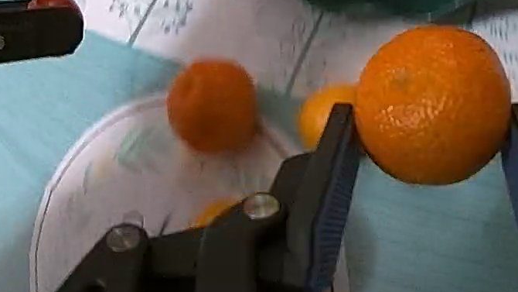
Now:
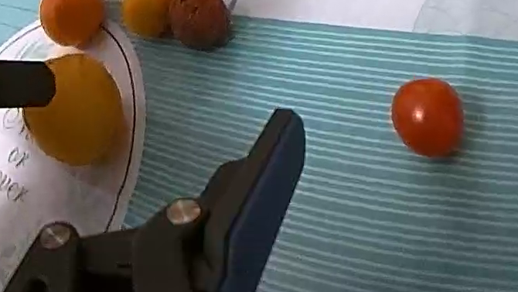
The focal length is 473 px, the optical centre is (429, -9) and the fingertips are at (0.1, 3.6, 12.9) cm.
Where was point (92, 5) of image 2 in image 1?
[244, 104]
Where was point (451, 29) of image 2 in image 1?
out of view
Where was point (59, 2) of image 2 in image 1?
[198, 100]
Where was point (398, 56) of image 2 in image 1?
out of view
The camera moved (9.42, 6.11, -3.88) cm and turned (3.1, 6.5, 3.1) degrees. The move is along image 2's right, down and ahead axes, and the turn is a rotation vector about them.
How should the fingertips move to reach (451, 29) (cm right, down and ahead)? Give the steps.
In image 1: out of view, so can't triangulate
Estimated depth ≈ 21.9 cm
Right of the camera = (x - centre x) × depth / focal length = (451 - 429) × 21.9 / 473 = 1.0 cm
Down from the camera = (y - centre y) × depth / focal length = (29 - (-9)) × 21.9 / 473 = 1.8 cm
From the fingertips = (right, down, depth) - fingertips = (1.0, 1.8, 21.9) - (0.1, 3.6, 12.9) = (0.9, -1.8, 9.0) cm
Between the fingers? no
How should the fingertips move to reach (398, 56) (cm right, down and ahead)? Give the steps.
In image 1: out of view, so can't triangulate
Estimated depth ≈ 21.1 cm
Right of the camera = (x - centre x) × depth / focal length = (398 - 429) × 21.1 / 473 = -1.4 cm
Down from the camera = (y - centre y) × depth / focal length = (56 - (-9)) × 21.1 / 473 = 2.9 cm
From the fingertips = (right, down, depth) - fingertips = (-1.4, 2.9, 21.1) - (0.1, 3.6, 12.9) = (-1.5, -0.7, 8.2) cm
Between the fingers? no
